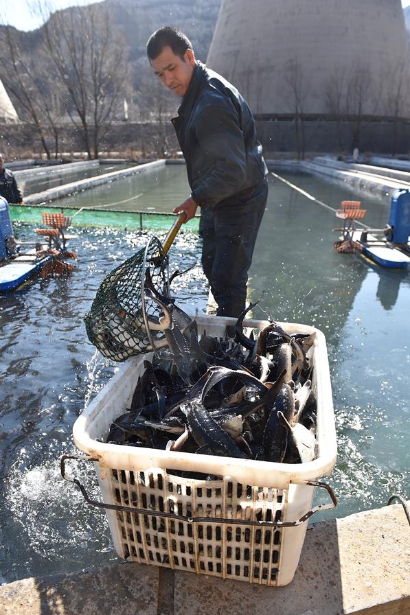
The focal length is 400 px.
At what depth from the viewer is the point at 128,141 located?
42486 mm

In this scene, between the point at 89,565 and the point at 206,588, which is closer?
the point at 206,588

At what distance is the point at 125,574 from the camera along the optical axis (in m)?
1.68

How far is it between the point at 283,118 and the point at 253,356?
4889cm

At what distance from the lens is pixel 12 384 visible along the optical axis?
3675 millimetres

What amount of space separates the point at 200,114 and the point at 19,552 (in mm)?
2876

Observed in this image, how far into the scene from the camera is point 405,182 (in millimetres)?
19974

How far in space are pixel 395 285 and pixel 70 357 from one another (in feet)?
16.8

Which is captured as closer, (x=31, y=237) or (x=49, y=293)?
(x=49, y=293)

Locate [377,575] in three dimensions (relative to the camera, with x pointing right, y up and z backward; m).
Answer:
(0.71, -1.11, -1.67)

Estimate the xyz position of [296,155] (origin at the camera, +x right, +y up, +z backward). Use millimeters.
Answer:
(9064, 15089, -40108)

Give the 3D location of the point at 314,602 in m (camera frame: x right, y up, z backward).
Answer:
(0.43, -1.15, -1.58)

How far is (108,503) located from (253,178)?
2.57 metres

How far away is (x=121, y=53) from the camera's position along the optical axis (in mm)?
34489

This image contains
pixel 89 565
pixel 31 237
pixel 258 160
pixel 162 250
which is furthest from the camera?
pixel 31 237

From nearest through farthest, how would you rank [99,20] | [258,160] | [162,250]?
[162,250] < [258,160] < [99,20]

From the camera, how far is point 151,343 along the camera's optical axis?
212 cm

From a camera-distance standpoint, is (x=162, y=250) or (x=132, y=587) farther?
(x=162, y=250)

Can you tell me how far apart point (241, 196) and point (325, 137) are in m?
43.0

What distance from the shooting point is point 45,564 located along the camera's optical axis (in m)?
2.06

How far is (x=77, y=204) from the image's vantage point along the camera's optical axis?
47.5ft

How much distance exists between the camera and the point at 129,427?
1.77 metres

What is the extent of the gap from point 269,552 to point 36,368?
313 centimetres
